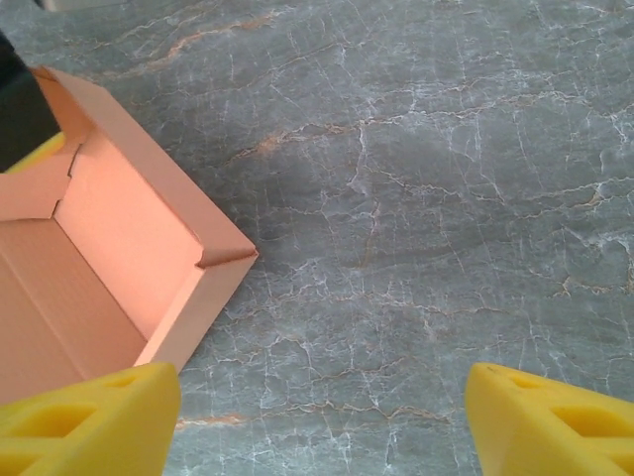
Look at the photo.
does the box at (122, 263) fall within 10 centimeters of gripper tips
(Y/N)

N

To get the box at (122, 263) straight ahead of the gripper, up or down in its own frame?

down

